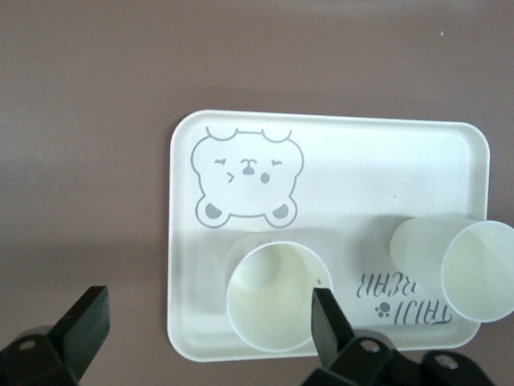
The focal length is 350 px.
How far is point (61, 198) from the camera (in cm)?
29.5
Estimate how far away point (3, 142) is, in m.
0.29
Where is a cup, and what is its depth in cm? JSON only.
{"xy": [273, 275], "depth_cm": 31.8}
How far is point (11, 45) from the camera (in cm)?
28.6
